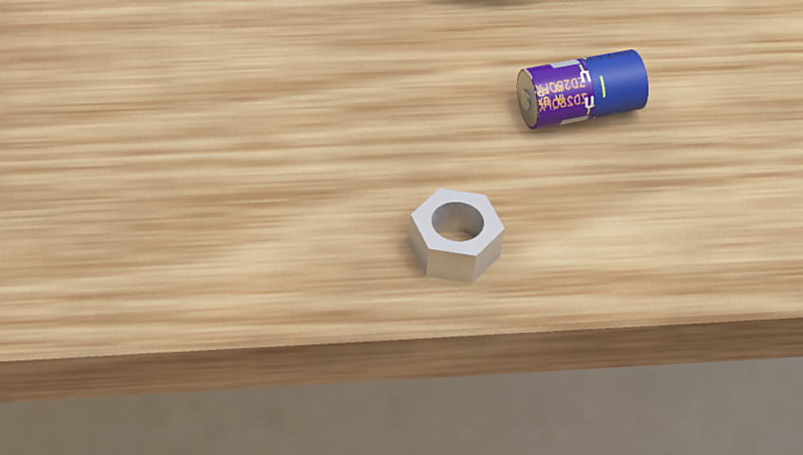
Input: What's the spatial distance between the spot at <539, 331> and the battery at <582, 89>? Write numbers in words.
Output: Eleven centimetres.
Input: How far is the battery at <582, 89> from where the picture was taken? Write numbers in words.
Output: Seventy-five centimetres.
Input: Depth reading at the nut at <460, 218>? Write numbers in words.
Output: Seventy-two centimetres.
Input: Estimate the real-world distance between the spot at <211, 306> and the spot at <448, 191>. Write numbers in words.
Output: Ten centimetres.
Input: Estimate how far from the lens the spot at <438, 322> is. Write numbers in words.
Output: Seventy centimetres.
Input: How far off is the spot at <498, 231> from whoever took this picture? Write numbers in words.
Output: Seventy-one centimetres.
